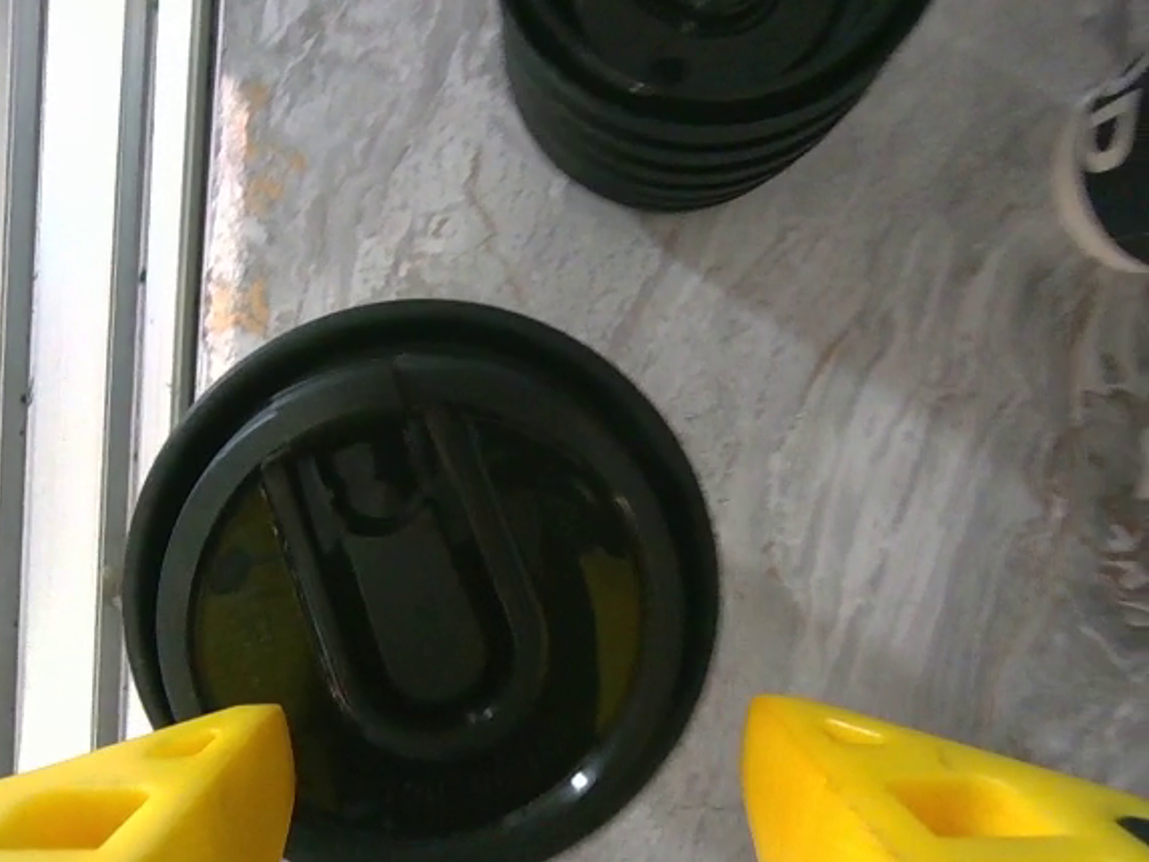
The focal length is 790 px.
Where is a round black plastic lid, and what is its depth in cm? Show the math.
Pixel: (434, 546)
Edges: (221, 384), (635, 793)
Size in the image = √((635 - 221)² + (793 - 384)²) = 582 px
Physical size ≈ 8.1 cm
Distance = focal length · physical size / size in the image = 790 · 8.1 / 582 = 11.0 cm
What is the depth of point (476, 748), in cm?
10.4
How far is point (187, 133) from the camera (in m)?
0.219
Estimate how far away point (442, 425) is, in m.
0.102
